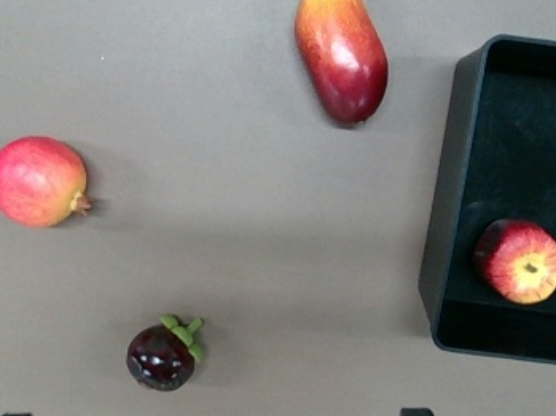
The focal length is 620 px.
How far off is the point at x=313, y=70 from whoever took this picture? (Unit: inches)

About 19.6 in from the camera.

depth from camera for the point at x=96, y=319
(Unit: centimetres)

Its depth is about 58.4 cm.

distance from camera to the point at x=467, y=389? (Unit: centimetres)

About 59.6 cm from the camera.

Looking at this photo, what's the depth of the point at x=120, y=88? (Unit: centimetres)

54.0 cm.

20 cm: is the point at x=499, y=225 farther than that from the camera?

Yes

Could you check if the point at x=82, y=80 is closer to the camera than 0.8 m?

Yes

